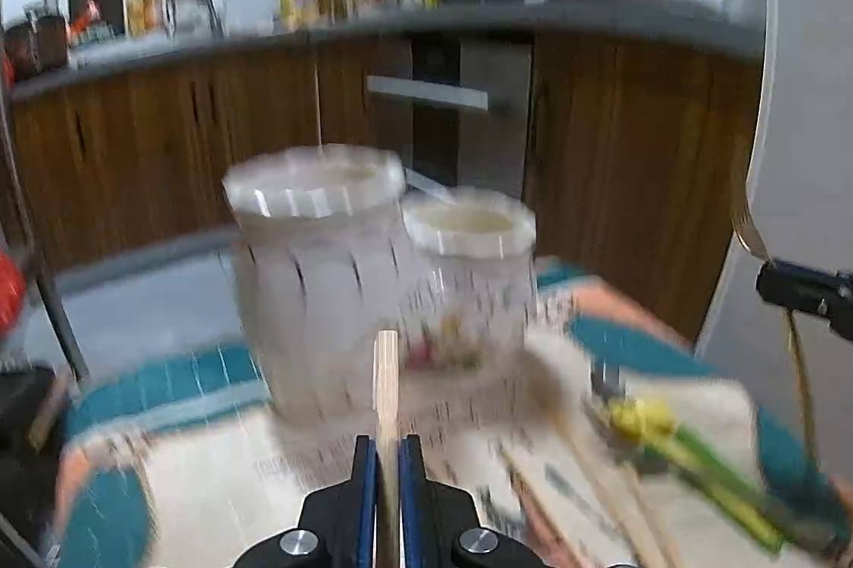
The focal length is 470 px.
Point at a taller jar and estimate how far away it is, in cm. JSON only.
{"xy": [323, 256], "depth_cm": 19.1}
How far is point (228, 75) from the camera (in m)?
1.312
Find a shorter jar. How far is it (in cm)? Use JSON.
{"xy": [467, 311], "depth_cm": 24.0}
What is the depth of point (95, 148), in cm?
122.3
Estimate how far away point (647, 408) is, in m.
0.250
